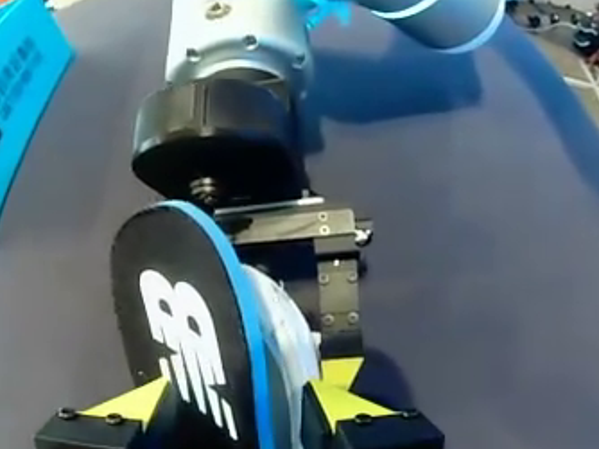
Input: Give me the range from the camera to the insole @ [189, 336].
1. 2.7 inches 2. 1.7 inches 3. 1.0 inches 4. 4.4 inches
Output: 4. 4.4 inches
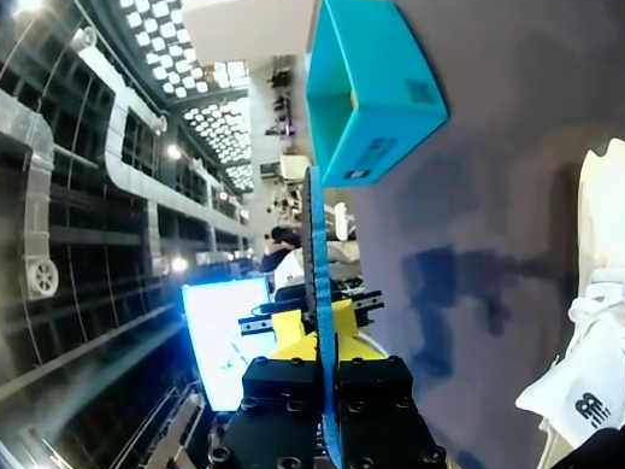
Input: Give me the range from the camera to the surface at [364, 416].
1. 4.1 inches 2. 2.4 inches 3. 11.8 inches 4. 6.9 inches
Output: 2. 2.4 inches
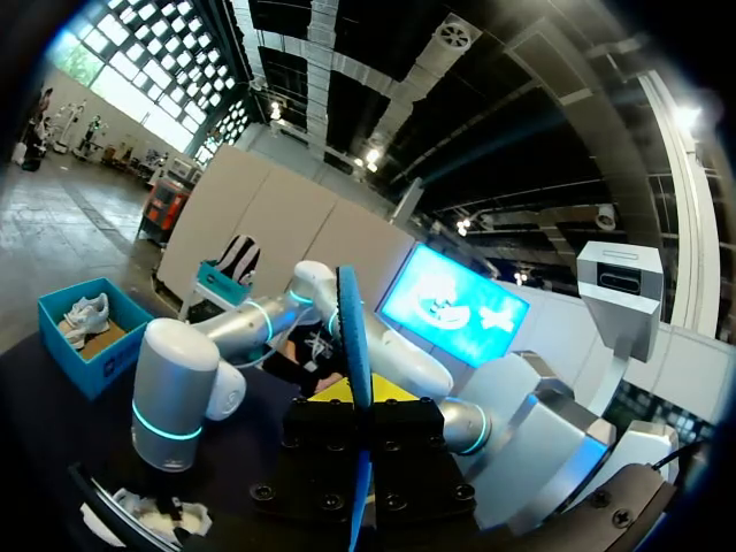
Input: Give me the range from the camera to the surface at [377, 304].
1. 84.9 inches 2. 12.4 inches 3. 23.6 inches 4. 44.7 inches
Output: 1. 84.9 inches
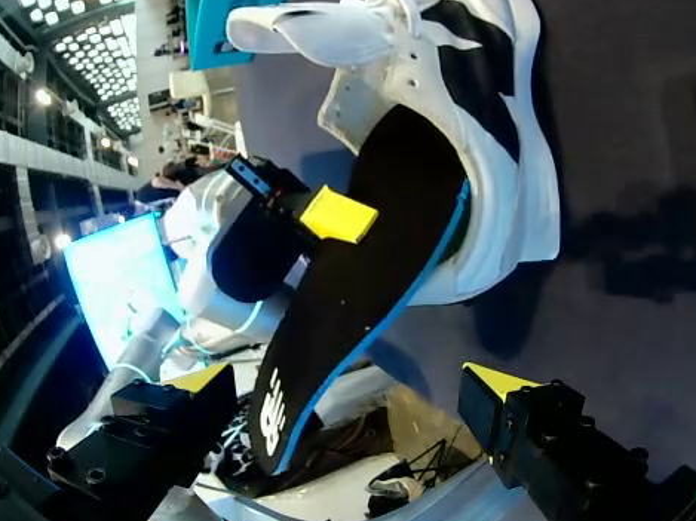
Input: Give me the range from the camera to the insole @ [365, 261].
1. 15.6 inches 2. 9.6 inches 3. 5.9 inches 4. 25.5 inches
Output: 3. 5.9 inches
